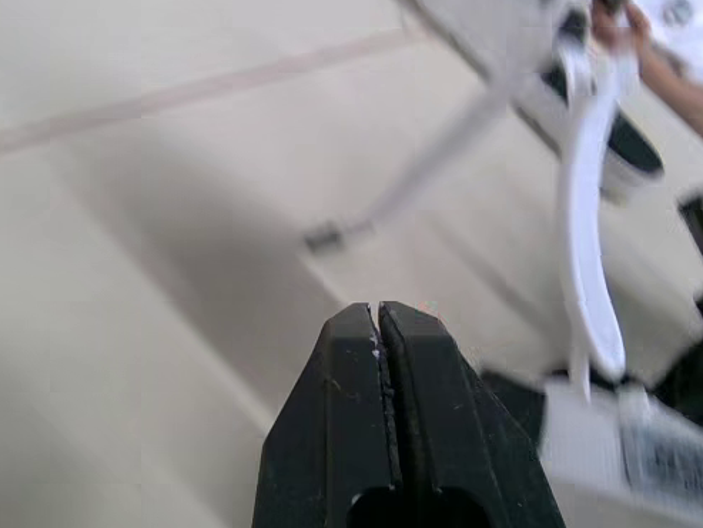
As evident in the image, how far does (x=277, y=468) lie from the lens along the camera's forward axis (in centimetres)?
6.0

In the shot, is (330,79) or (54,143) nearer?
(54,143)

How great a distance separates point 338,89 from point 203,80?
0.076 meters

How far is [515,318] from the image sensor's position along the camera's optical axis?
0.240 m

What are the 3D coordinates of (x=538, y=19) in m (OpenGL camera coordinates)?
(0.119, 0.157, -0.366)

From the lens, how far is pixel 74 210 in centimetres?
15.9

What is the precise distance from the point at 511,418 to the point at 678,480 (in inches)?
2.31

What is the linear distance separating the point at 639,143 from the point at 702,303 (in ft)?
0.617

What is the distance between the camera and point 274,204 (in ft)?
0.668

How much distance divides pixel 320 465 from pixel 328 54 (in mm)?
271

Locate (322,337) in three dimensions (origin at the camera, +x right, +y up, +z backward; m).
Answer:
(-0.004, -0.010, -0.079)

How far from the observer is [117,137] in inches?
7.28

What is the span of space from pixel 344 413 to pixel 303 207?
15.2 centimetres

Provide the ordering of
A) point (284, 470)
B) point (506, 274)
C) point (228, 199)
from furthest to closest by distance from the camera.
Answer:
point (506, 274), point (228, 199), point (284, 470)

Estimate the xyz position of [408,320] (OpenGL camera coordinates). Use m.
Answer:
(0.008, -0.008, -0.083)

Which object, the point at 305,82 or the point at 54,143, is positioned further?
the point at 305,82

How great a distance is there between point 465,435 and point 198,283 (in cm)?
11.9

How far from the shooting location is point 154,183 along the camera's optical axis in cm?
18.1

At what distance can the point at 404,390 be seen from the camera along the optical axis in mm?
69

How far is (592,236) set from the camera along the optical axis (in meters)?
0.119

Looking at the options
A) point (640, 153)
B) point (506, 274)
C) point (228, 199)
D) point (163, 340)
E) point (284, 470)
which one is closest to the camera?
point (284, 470)

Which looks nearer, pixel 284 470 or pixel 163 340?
pixel 284 470

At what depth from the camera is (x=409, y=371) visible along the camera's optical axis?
0.071 m
